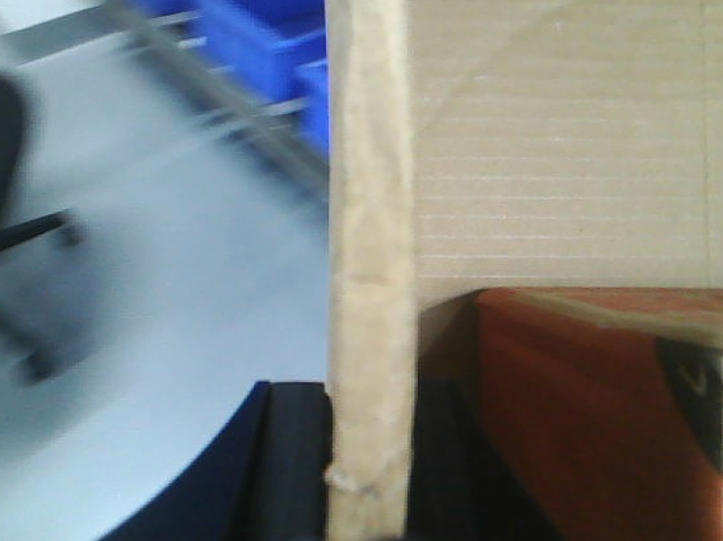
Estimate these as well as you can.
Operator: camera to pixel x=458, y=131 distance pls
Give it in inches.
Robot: 10.1
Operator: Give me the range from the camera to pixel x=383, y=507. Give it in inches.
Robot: 3.1
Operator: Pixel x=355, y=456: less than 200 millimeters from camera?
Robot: yes
